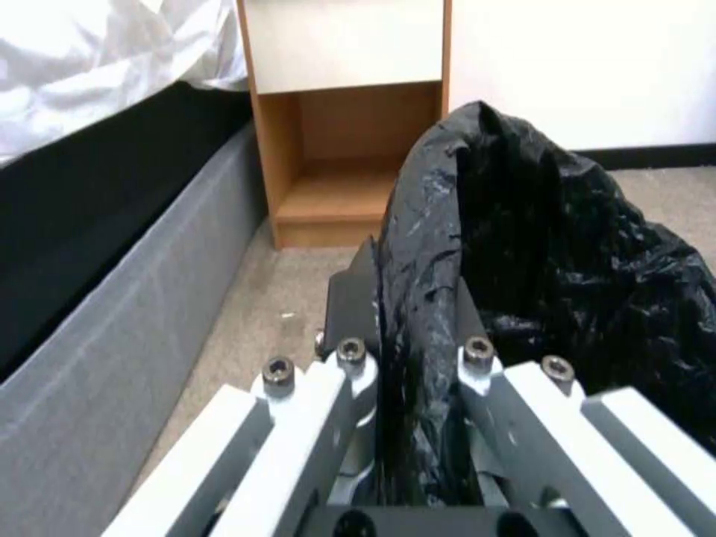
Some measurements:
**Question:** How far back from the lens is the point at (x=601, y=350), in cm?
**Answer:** 21.4 centimetres

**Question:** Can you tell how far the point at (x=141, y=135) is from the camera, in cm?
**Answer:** 55.0 centimetres

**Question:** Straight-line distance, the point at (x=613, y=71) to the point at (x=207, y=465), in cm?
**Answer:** 118.6 centimetres

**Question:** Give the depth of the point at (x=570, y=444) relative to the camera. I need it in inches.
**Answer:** 2.5 inches

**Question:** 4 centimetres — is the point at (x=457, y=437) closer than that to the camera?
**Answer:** no

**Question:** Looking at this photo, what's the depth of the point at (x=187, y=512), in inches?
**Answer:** 2.4 inches

